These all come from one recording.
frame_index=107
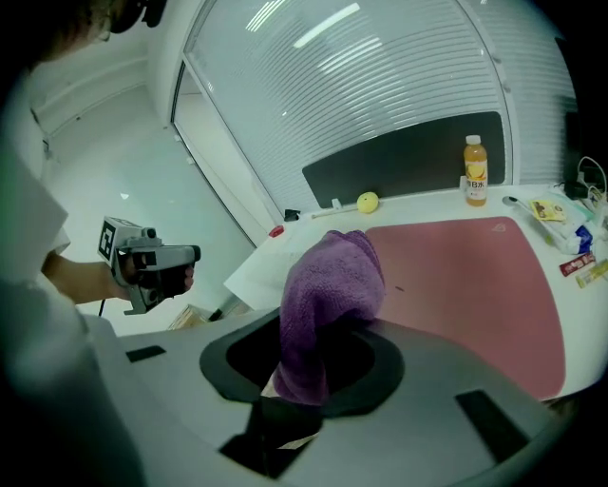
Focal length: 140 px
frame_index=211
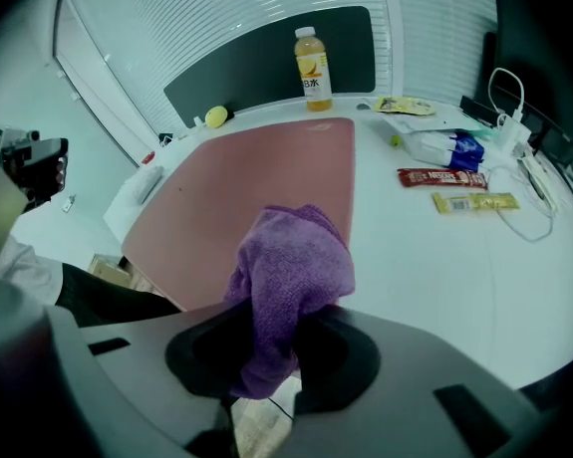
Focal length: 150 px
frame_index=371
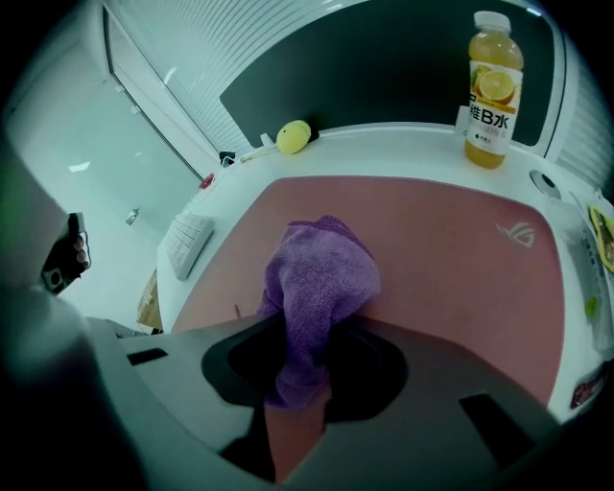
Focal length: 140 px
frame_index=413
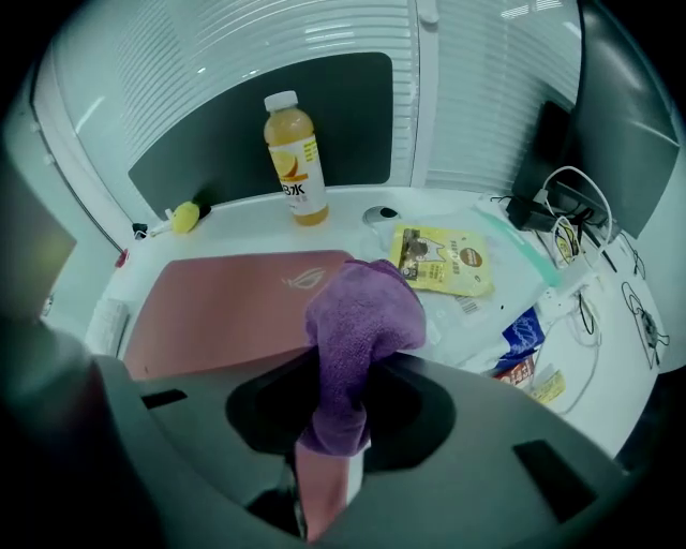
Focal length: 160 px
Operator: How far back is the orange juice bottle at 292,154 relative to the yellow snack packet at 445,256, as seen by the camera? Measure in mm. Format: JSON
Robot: {"result_mm": 33}
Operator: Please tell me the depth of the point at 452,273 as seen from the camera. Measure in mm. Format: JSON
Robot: {"result_mm": 127}
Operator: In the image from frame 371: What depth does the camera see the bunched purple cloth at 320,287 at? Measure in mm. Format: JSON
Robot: {"result_mm": 86}
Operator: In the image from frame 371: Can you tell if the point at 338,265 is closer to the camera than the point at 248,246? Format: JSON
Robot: {"result": true}
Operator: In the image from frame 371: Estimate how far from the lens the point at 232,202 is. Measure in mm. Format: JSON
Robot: {"result_mm": 314}
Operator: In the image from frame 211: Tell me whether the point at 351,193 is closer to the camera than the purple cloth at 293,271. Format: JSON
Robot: {"result": false}
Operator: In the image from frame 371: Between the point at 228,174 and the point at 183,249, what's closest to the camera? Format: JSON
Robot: {"result": "point at 183,249"}
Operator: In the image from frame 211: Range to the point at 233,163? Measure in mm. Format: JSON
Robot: {"result_mm": 258}
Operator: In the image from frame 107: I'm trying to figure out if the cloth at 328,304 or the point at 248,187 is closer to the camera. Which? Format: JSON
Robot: {"result": "cloth at 328,304"}
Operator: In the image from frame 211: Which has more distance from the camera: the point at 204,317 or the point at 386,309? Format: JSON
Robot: {"result": "point at 386,309"}
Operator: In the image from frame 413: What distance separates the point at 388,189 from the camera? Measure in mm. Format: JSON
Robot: {"result_mm": 315}
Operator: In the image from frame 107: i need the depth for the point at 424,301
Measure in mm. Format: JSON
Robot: {"result_mm": 199}
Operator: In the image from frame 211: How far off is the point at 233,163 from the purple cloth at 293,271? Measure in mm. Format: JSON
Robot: {"result_mm": 250}
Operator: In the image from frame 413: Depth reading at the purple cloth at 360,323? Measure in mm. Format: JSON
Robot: {"result_mm": 82}
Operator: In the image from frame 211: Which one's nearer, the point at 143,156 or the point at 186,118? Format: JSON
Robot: {"result": "point at 186,118"}
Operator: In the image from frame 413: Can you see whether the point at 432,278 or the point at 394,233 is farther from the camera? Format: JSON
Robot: {"result": "point at 394,233"}
